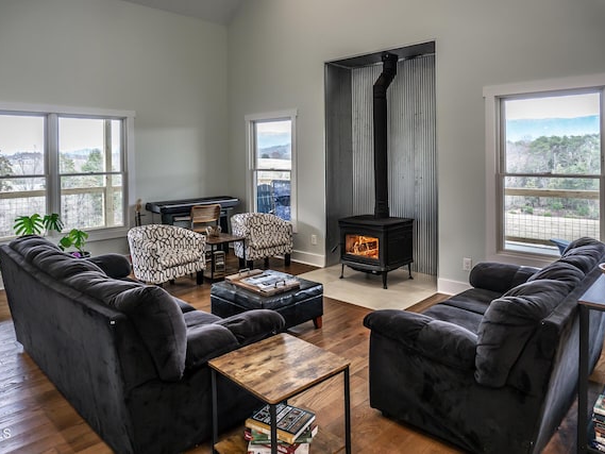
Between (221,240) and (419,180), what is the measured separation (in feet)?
8.56

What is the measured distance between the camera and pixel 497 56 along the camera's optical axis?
14.9 ft

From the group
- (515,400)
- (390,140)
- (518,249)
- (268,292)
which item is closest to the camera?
(515,400)

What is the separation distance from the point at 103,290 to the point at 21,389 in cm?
140

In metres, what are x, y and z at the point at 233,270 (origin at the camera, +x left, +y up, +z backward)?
(0.93, -0.59, -6.23)

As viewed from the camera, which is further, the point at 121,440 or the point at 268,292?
the point at 268,292

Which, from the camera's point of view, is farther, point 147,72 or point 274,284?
point 147,72

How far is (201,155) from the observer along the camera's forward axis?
7430mm

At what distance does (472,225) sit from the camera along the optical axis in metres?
4.88

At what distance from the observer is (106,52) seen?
20.4 feet

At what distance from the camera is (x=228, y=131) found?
773 centimetres

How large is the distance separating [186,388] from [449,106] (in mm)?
3986

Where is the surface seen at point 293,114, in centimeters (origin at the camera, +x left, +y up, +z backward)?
(12, 159, -657)

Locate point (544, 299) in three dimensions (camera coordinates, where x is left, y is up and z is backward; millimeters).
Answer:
(-1096, -327, -2116)

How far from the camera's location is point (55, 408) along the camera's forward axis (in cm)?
279

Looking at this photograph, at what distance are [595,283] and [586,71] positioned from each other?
2.53 metres

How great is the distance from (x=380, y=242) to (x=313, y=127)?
1.97 metres

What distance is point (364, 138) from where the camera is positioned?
6.43m

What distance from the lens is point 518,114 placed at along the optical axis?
14.9 ft

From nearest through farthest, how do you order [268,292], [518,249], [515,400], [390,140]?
[515,400], [268,292], [518,249], [390,140]

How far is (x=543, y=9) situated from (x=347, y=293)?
10.9 ft

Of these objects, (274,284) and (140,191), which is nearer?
(274,284)

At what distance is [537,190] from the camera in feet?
14.8
